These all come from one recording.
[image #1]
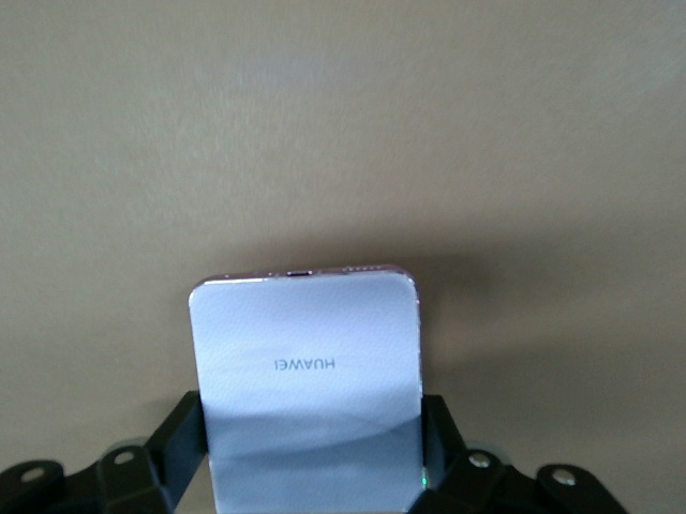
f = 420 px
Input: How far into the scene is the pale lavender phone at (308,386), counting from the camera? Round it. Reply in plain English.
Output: It's roughly 14 cm from the lens.
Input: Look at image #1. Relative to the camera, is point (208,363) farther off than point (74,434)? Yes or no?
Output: No.
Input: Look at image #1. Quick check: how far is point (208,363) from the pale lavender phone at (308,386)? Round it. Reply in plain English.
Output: I get 3 cm.
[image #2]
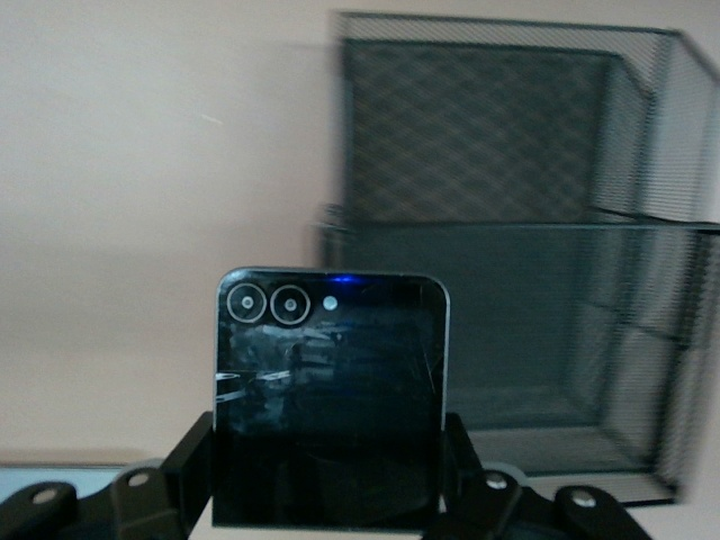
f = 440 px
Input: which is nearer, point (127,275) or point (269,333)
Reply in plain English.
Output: I'd say point (269,333).
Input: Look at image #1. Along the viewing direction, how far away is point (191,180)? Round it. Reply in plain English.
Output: I'd estimate 15 cm.
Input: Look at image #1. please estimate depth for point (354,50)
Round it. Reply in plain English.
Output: I'd estimate 14 cm.
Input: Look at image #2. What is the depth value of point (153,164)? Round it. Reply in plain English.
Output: Around 37 cm.
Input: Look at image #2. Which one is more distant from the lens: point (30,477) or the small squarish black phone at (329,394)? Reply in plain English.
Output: That's point (30,477).
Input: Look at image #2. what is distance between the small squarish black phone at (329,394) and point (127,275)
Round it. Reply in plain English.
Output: roughly 32 cm
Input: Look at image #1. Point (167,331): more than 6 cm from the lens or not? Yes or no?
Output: Yes.
